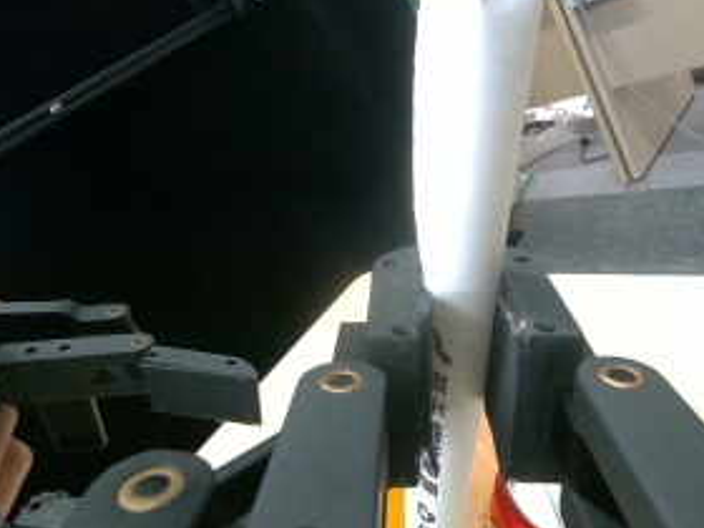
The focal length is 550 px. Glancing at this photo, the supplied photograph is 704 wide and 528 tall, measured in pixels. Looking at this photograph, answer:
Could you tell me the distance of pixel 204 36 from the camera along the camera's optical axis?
111.5 cm

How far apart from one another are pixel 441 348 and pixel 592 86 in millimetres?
1698

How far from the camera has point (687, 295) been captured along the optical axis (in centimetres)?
39.2

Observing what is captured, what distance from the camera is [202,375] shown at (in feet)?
0.612

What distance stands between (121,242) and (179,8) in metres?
0.465

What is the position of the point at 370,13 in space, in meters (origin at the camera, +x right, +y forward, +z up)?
(0.047, 1.274, 0.591)

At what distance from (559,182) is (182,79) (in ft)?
4.543

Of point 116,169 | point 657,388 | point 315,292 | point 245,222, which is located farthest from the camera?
point 315,292

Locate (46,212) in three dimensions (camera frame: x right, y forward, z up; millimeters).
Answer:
(-523, 988, 90)

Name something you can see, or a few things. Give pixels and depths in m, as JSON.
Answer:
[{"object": "long white tube", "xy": [473, 202], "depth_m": 0.080}, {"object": "red can", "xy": [524, 519], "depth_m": 0.171}]

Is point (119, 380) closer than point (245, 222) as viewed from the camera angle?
Yes

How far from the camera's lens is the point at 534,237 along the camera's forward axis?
5.766 ft

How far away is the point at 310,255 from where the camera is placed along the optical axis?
1.298 metres

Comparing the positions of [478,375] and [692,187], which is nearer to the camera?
[478,375]

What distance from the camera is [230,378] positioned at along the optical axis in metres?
0.185

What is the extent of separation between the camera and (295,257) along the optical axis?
127.8 cm

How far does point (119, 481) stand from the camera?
0.185ft

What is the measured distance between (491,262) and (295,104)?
123.4 centimetres
